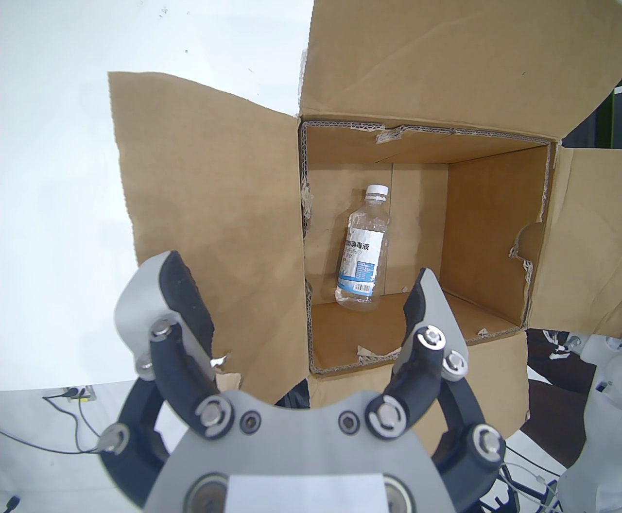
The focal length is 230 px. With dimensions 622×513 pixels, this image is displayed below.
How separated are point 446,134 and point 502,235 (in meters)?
0.188

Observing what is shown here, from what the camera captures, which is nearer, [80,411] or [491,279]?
[491,279]

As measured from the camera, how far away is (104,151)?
0.916 feet

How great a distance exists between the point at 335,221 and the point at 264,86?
210 mm

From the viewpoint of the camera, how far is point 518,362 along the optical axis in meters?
0.280

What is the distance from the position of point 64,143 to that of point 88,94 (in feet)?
0.225

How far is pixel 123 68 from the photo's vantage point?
10.37 inches

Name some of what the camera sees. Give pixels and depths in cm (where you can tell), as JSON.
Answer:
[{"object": "box", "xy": [486, 219], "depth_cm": 32.8}, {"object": "clear bottle", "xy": [362, 253]}]

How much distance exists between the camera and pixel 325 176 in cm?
34.0

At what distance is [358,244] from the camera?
1.049 feet

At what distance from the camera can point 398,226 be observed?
38.4cm

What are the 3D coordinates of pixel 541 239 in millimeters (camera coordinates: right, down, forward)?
(289, -23, 262)

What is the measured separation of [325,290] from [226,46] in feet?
1.202

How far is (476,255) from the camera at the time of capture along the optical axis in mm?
348

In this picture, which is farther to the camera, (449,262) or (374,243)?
(449,262)

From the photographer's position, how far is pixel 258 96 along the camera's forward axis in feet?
1.000

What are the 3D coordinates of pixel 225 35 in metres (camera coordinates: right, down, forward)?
(-0.099, -0.288, 0.280)

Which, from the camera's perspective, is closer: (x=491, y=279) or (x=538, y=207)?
(x=538, y=207)
